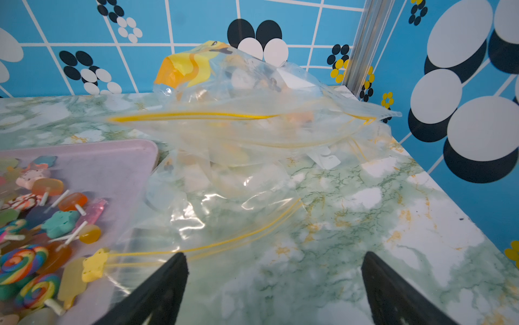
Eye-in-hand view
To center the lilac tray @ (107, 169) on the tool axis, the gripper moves 202 mm to the left and 23 mm down.
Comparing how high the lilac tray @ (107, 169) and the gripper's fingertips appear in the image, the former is higher.
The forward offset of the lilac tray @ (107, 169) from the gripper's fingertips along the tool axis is 129 mm.
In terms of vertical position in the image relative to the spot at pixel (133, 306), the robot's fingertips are further up.
